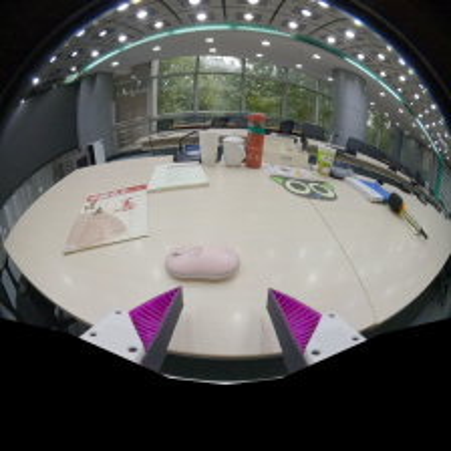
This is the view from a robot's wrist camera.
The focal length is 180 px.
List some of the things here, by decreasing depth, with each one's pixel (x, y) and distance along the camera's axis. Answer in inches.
1. black office chair: [162, 125]; 156.6 in
2. black office chair: [196, 119]; 152.4 in
3. black office chair: [313, 131]; 109.4 in
4. black office chair: [355, 145]; 106.5 in
5. black office chair: [286, 125]; 105.1 in
6. black office chair: [242, 121]; 104.4 in
7. black office chair: [222, 121]; 99.2 in
8. beige box: [276, 149]; 29.4 in
9. black office chair: [186, 154]; 28.3 in
10. white mug: [234, 152]; 24.5 in
11. white paper cup: [208, 139]; 23.4 in
12. red bottle: [256, 123]; 22.3 in
13. green and black eye mask: [305, 188]; 20.8 in
14. magazine with fan picture: [113, 216]; 14.0 in

